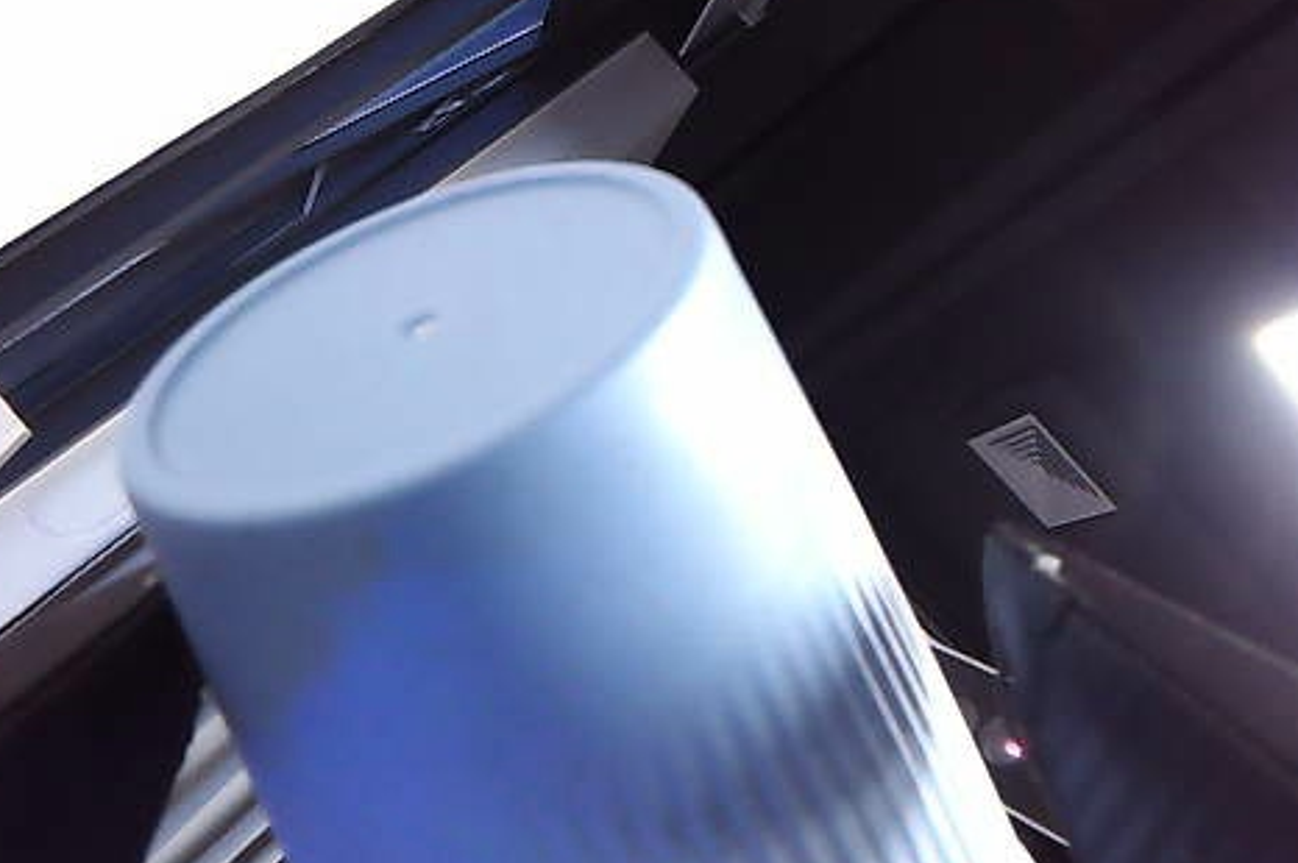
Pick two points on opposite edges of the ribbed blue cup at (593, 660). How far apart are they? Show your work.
Actual size: about 5.7 cm
Edges: (271, 817), (870, 526)
Apparent size = sqrt((870 - 271)^2 + (817 - 526)^2) = 666 px
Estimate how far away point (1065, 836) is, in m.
0.109
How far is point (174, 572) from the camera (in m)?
0.100
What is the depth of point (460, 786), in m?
0.096
